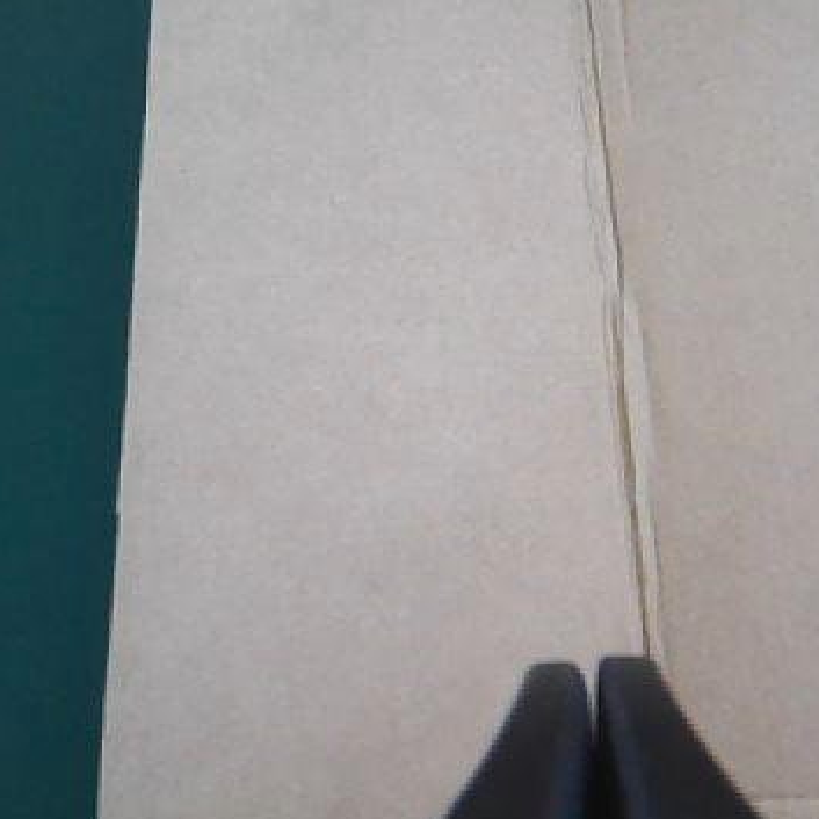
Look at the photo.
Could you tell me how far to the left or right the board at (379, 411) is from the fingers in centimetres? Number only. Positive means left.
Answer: +4.6
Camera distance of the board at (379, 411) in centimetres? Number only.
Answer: 26.7
